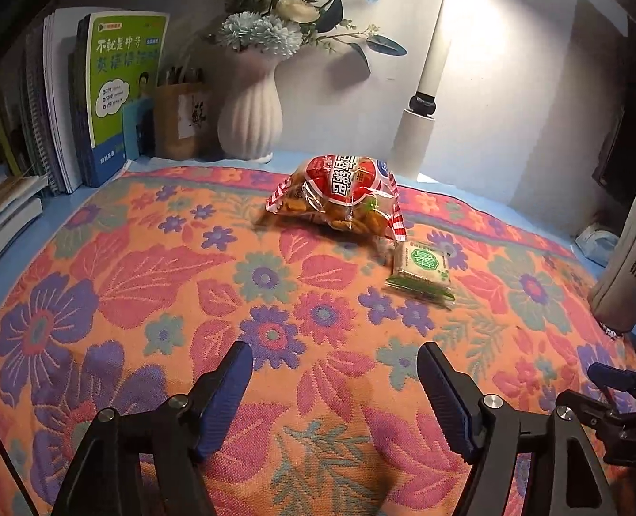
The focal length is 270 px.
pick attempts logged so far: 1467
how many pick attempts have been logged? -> 1467 pick attempts
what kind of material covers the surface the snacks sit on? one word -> fabric
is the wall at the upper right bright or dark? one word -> bright
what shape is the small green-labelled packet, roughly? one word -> rectangular
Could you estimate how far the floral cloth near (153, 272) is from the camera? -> The depth is 172 mm.
